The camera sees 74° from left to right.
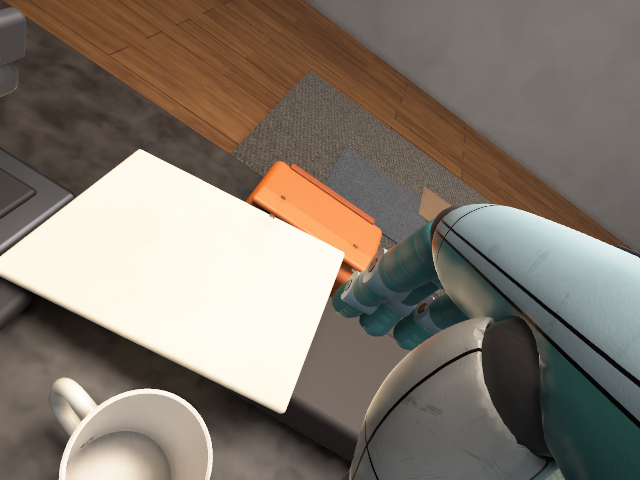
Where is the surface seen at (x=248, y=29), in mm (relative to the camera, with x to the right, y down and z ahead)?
(-416, -1225, 2462)

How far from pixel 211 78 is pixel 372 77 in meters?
1.377

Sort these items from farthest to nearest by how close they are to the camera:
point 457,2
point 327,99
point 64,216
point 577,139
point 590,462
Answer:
point 577,139 → point 457,2 → point 327,99 → point 64,216 → point 590,462

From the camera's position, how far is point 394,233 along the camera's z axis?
1.966m

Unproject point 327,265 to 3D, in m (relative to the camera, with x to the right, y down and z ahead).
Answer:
(0.008, 0.028, 0.457)

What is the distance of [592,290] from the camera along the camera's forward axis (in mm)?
74

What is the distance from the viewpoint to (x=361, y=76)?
2891 millimetres

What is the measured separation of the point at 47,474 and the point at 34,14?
6.349ft

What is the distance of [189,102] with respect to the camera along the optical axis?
71.21 inches

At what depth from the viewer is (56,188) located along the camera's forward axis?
1.392 feet

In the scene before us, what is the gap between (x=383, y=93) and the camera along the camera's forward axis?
9.554 feet

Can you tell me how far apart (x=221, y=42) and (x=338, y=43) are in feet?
3.590

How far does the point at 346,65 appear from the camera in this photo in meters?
2.871

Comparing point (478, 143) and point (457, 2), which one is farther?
point (478, 143)

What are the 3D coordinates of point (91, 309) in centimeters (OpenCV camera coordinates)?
(-18.0, 5.5, 33.4)

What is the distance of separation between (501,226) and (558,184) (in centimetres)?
392.6

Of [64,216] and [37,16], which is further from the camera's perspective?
[37,16]

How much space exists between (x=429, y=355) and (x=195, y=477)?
258 millimetres

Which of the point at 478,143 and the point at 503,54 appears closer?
the point at 503,54

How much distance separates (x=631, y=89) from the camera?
9.639 feet

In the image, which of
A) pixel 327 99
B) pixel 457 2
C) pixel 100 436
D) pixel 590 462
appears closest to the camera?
pixel 590 462

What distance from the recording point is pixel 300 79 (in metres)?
2.428

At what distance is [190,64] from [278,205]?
175.8cm
